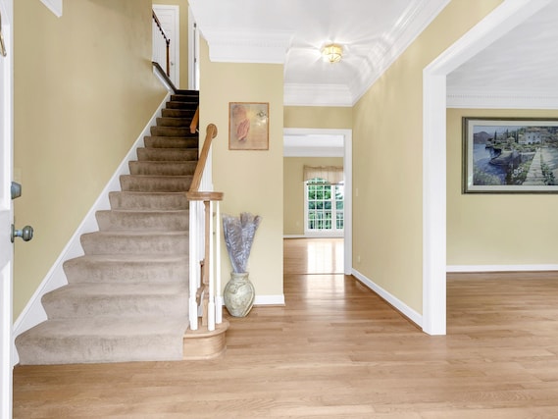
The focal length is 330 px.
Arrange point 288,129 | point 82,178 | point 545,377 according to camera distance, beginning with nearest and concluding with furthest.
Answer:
1. point 545,377
2. point 82,178
3. point 288,129

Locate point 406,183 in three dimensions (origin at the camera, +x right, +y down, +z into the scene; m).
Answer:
(1.17, -0.24, 3.02)

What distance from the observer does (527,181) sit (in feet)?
15.8

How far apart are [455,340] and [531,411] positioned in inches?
33.7

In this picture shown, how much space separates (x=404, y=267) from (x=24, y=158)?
3.13 metres

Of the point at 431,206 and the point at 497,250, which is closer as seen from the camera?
the point at 431,206

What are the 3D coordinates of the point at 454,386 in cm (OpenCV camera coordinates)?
(102, 102, 190)

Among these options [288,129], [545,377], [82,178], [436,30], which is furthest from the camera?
[288,129]

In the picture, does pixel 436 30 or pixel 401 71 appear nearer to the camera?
pixel 436 30

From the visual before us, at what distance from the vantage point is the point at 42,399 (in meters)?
1.77

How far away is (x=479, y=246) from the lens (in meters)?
4.84

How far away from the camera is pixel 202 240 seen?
2.75 metres

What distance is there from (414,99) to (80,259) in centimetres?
311

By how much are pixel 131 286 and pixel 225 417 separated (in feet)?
4.54

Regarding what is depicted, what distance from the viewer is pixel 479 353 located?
2296 mm

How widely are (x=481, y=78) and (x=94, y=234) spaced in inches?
188

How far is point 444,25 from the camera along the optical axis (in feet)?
7.82

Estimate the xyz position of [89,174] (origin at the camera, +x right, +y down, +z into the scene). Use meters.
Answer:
(-1.77, -0.33, 3.10)

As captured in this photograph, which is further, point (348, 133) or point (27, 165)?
point (348, 133)

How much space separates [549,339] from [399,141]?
6.58 feet

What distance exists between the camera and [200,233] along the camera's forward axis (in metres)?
2.82

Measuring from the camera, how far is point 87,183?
3066 millimetres

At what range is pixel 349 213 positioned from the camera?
4.87 meters
